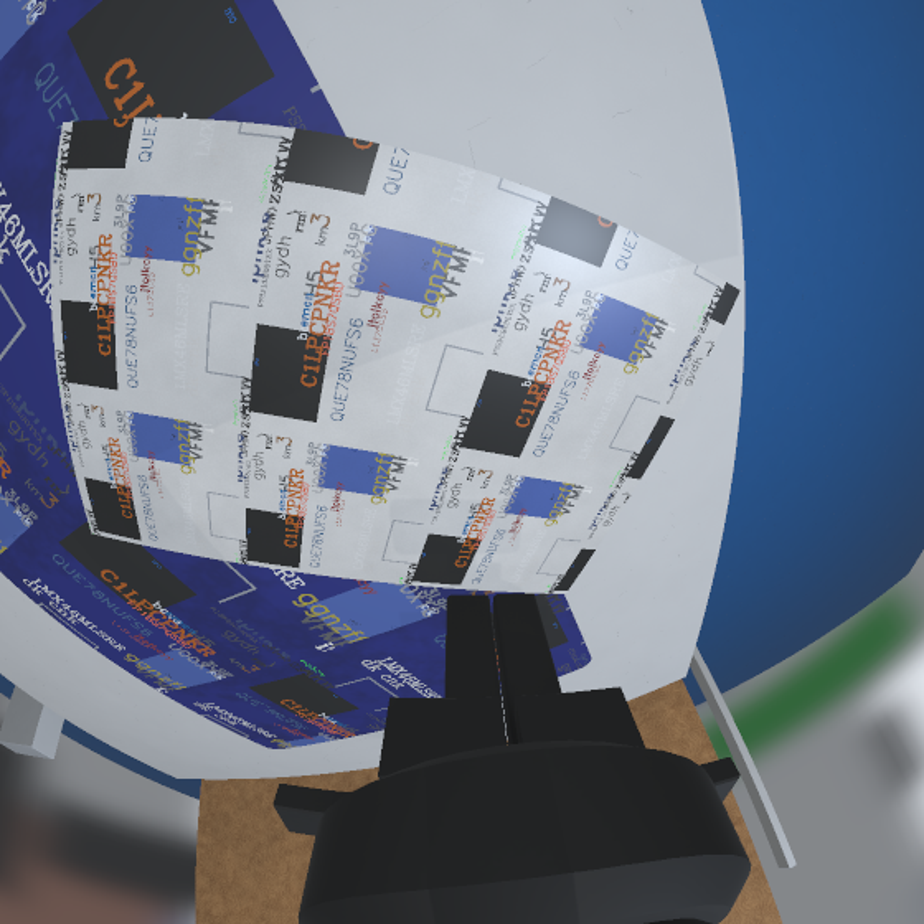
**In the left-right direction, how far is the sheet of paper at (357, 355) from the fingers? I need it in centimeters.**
left by 4.9

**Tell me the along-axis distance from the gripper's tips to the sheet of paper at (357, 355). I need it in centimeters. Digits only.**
6.0

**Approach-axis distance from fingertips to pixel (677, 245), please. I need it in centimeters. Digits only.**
6.3

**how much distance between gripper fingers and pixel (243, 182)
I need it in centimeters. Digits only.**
16.4

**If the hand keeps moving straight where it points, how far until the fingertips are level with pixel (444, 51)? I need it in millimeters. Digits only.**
28

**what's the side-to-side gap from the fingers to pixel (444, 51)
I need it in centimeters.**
left by 1.4

